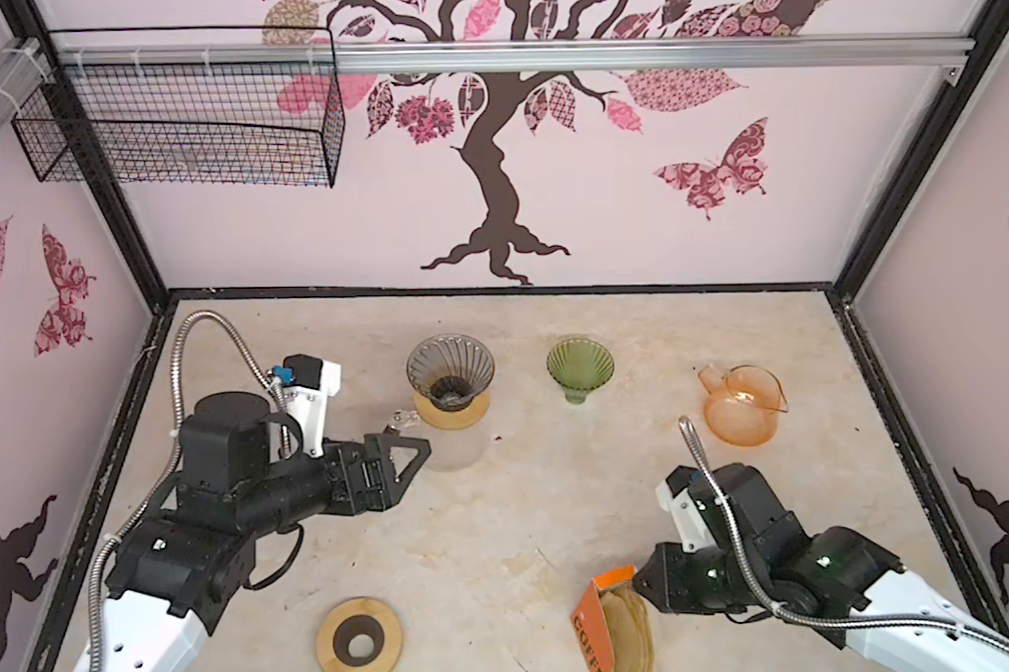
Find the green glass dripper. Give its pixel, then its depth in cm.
(580, 364), 107.5 cm
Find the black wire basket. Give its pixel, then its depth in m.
(266, 107), 0.962 m
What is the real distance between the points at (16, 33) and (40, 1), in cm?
5.2
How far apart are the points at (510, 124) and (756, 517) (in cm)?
67.0
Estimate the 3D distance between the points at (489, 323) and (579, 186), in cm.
25.9
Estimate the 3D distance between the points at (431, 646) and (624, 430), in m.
0.412
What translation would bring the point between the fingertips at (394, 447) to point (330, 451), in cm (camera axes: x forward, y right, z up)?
-9.9, -4.5, 0.9
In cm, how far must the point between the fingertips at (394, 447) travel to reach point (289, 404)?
13.0
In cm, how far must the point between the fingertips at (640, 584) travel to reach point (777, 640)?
20.9
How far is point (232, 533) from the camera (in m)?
0.553
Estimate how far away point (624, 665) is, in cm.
80.6
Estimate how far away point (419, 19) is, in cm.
92.4
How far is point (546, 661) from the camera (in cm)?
85.3
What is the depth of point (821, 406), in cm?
109.3
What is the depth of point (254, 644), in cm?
86.3
